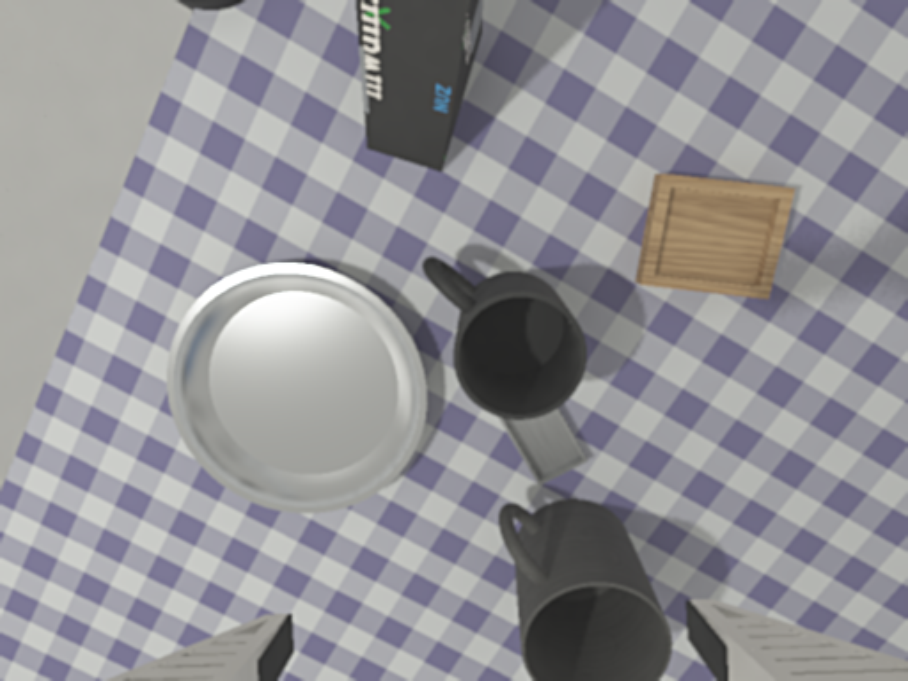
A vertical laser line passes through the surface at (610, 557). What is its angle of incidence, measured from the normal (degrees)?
about 89°
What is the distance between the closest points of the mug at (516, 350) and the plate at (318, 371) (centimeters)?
about 2.6 cm
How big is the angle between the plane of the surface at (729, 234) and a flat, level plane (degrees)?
about 0°
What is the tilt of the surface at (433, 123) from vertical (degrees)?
about 28°
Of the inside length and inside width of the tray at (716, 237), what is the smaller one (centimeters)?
about 5.4 cm
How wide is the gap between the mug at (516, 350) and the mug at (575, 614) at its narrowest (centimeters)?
about 7.4 cm
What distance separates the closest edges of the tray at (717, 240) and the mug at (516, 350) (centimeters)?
about 4.8 cm
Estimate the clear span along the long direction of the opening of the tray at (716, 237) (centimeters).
about 6.6 cm
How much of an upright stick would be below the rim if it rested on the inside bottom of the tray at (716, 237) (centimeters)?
about 0.8 cm
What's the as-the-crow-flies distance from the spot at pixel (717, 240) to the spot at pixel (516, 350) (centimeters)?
about 14.3 cm
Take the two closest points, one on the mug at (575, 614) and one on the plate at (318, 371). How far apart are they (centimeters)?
about 6.8 cm
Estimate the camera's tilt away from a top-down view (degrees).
about 14°
